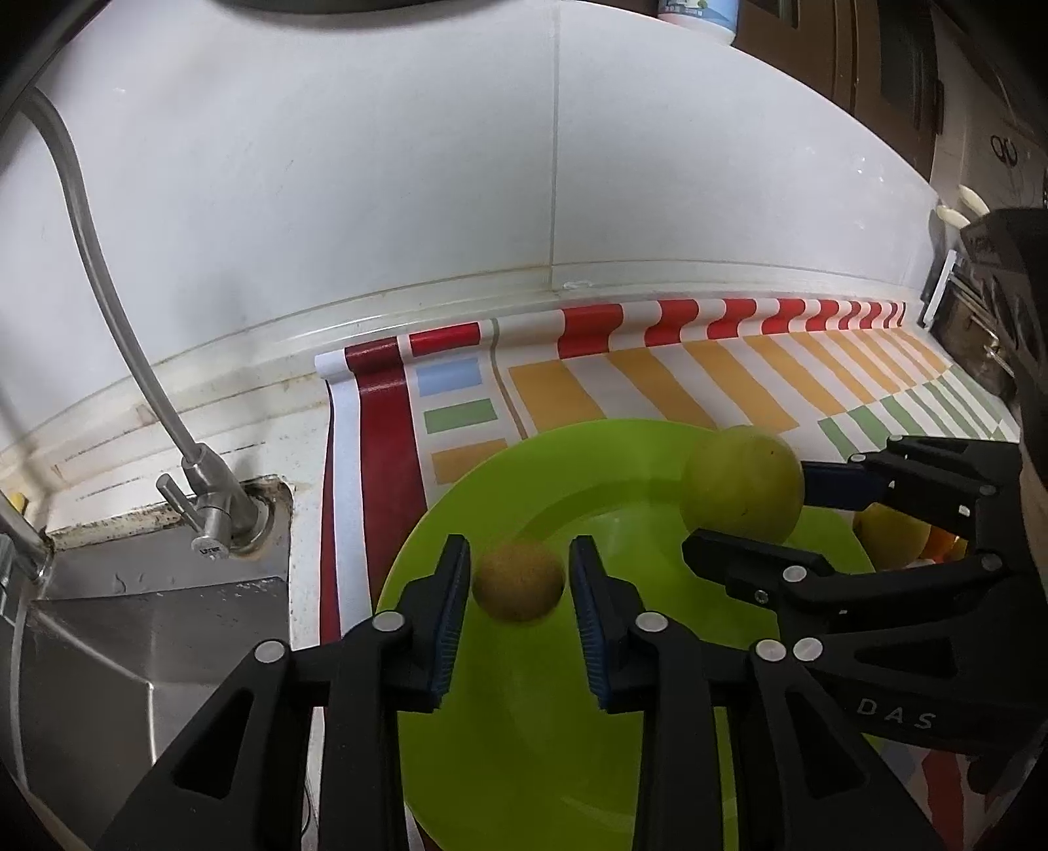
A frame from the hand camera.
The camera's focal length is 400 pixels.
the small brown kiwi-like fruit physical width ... 1.0 in
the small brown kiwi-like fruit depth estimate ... 4.1 in
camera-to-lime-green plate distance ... 4.1 in
